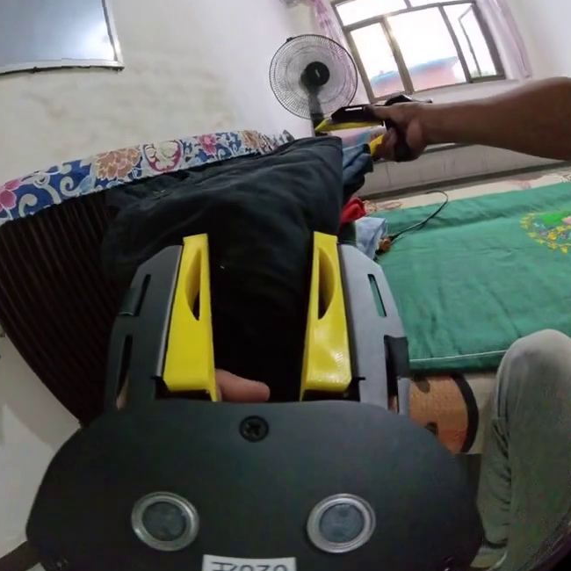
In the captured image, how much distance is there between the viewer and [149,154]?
2.178ft

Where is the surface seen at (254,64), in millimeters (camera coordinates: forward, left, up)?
(1344, 202, 1620)

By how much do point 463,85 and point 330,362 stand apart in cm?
420.7

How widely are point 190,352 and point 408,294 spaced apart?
0.524m

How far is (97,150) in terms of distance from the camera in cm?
59.7

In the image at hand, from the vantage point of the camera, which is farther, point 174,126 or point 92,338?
point 174,126

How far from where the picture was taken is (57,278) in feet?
1.320

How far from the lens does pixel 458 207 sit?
808 mm

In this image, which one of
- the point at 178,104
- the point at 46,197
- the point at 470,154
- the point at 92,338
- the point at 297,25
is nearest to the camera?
the point at 46,197

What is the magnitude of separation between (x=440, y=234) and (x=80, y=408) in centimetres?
110.5

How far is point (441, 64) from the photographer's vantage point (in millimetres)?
2158

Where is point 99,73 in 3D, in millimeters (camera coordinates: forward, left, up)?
(523, 697, 767)

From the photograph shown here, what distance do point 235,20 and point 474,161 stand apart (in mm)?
2047

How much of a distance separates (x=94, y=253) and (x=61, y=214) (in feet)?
0.402

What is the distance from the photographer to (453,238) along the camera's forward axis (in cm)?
64.8

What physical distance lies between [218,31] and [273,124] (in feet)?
2.624

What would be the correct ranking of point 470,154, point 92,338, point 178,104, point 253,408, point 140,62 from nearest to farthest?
point 253,408 < point 92,338 < point 140,62 < point 178,104 < point 470,154

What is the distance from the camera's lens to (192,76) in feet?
3.021

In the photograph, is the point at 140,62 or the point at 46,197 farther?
the point at 140,62

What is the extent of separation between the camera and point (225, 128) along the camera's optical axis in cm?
115.8

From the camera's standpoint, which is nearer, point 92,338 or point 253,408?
point 253,408

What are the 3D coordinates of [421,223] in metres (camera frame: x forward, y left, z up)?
(0.802, -0.493, 0.204)

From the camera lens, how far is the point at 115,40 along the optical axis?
51.3cm
